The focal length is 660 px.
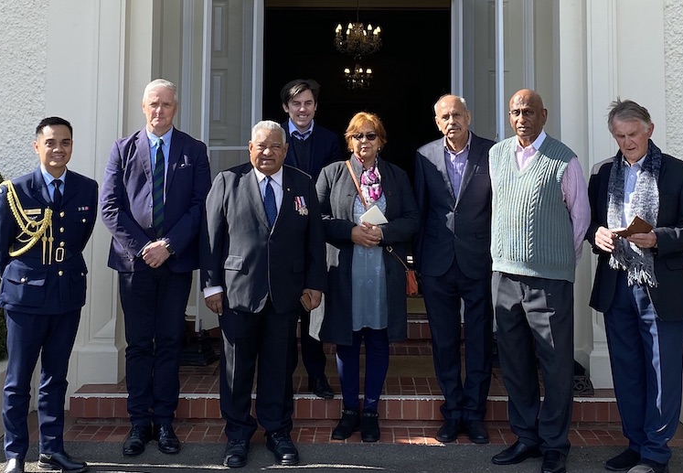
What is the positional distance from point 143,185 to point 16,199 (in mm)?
635

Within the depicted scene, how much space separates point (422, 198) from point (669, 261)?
134 centimetres

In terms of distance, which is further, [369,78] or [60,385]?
[369,78]

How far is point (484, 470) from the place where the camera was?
3.43m

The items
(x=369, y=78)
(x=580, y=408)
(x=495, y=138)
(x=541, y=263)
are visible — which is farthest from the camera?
(x=369, y=78)

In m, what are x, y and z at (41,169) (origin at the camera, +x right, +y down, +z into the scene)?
(-1.56, -0.35, 3.47)

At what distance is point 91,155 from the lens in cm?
452

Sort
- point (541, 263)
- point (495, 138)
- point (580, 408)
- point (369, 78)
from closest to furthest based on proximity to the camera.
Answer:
point (541, 263), point (580, 408), point (495, 138), point (369, 78)

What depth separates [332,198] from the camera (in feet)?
12.6

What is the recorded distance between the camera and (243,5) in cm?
536

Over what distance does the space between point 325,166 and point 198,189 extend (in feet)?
3.00

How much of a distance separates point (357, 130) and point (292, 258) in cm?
83

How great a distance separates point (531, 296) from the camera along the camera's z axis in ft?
11.2

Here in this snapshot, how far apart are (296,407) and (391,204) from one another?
1.41 metres

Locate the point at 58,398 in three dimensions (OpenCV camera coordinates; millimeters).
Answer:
(-1466, 840, 3450)

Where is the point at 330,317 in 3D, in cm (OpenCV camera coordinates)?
(-6, 46, 374)

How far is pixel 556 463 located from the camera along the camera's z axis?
336 centimetres

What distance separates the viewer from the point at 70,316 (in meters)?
3.46

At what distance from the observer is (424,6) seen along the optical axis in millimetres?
9170

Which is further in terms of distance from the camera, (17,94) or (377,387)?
(17,94)

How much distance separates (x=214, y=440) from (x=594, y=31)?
3.60 meters

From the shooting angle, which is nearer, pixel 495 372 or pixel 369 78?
pixel 495 372

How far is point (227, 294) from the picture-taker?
3490 mm
